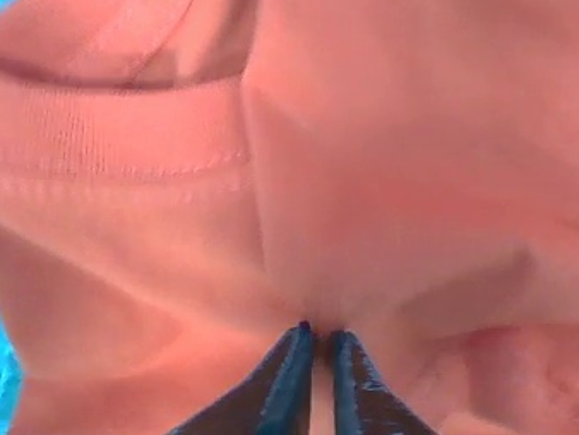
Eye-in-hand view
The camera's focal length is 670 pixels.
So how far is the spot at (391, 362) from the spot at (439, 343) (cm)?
1.5 cm
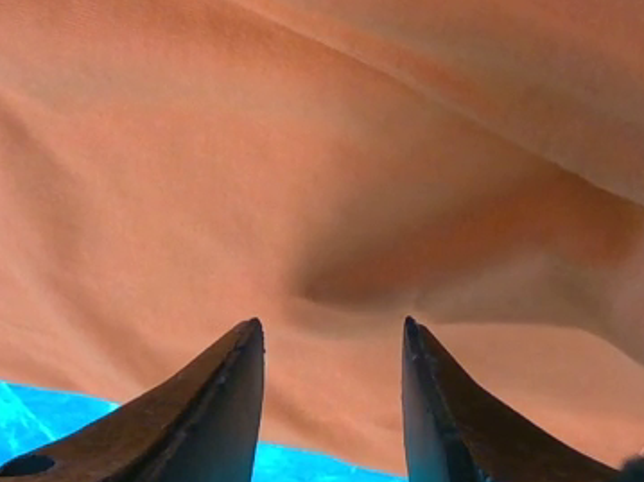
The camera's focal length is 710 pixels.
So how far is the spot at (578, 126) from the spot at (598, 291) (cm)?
3.9 cm
